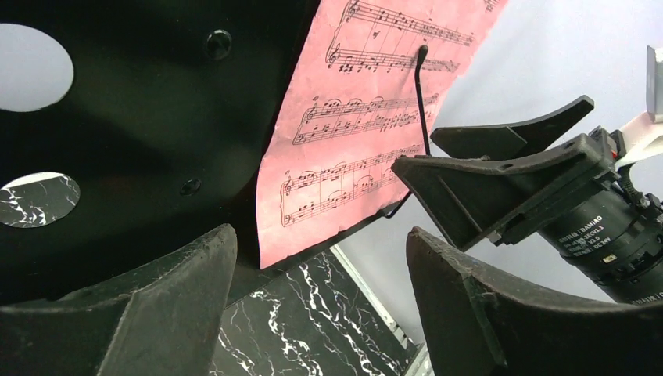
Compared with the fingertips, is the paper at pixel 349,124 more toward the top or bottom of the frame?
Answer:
top
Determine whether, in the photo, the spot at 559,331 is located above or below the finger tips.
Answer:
below
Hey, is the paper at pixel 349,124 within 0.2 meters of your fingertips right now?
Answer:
yes
